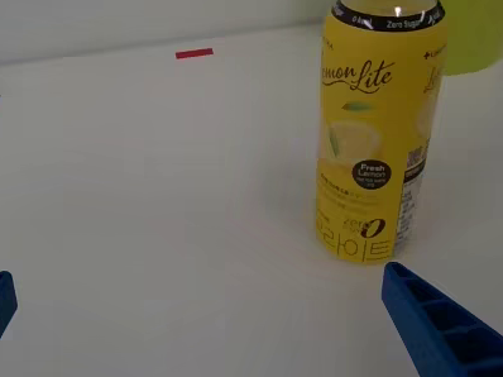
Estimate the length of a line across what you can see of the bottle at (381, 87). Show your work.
True size ≈ 5.9 cm
Endpoints: (321, 84), (438, 90)
Size in pixels = √((438 − 321)² + (90 − 84)²) = 117 px
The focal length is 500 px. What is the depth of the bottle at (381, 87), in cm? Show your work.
Depth = focal length × true size ÷ size in pixels = 500 × 5.9 ÷ 117 = 25.2 cm
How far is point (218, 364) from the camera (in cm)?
27.6
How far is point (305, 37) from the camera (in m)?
0.62
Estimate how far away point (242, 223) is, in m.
0.37
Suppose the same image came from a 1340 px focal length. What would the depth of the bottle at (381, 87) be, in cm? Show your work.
Depth = focal length × true size ÷ size in pixels = 1340 × 5.9 ÷ 117 = 67.6 cm
